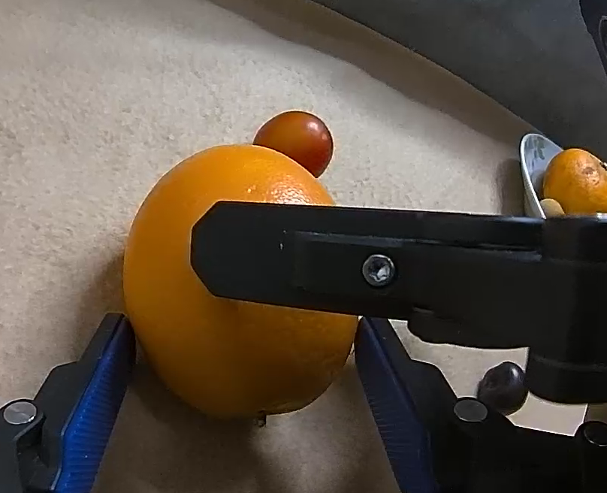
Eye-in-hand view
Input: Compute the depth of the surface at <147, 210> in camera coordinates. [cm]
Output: I'd say 10.8 cm.
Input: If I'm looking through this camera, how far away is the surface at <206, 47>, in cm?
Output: It's 20.7 cm away.
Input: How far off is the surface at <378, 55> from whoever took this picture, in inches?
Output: It's roughly 11.2 in from the lens.
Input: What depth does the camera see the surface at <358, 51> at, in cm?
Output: Approximately 28.0 cm.
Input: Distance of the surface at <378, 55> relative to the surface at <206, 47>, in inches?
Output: Somewhere around 5.1 in.
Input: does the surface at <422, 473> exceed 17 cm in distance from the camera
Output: No
